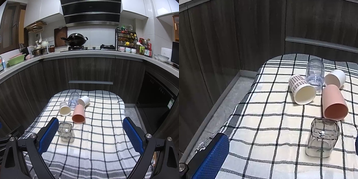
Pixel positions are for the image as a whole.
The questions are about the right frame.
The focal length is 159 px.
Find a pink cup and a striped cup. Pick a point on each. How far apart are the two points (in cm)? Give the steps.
Pink cup: at (334, 102), depth ≈ 43.1 cm
Striped cup: at (301, 89), depth ≈ 48.1 cm
Offset in the image plane ≈ 9.4 cm
Depth offset = 48.1 - 43.1 = 5.0 cm
Distance = √(offset in the image plane² + depth offset²) = √(9.4² + 5.0²) = 10.6 cm
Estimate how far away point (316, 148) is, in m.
0.348
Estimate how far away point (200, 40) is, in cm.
72.2
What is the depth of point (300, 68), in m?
0.677
